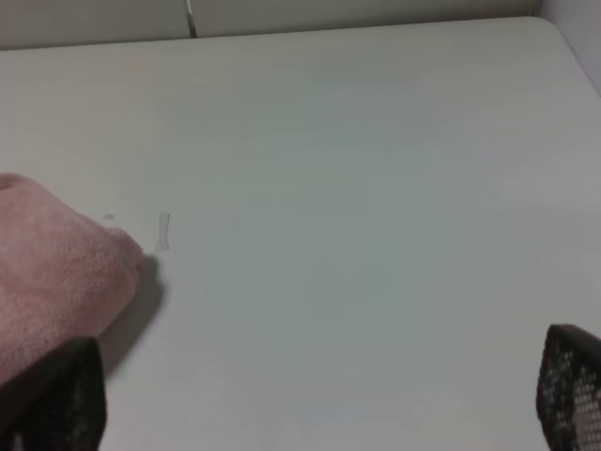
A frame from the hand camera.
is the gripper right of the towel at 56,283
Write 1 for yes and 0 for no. 1
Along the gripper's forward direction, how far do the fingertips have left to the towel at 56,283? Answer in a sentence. The forward offset of the towel at 56,283 from the gripper's fingertips along the gripper's axis is 234mm.
